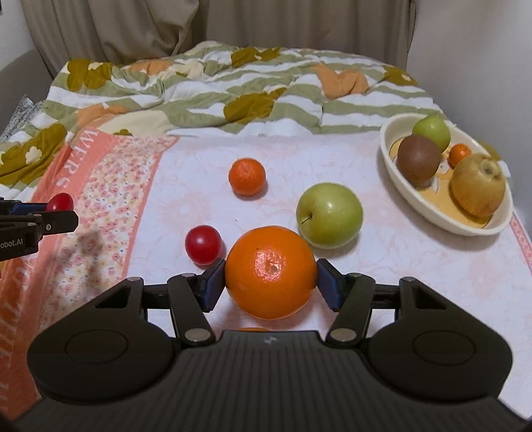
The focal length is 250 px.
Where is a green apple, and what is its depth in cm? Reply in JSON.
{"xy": [329, 215], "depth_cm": 18.2}
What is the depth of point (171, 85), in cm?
75.6
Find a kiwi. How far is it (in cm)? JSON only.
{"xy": [418, 153], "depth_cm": 23.1}
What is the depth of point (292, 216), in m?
0.232
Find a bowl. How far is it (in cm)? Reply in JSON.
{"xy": [398, 126], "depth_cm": 28.5}
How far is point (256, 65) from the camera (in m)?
0.895
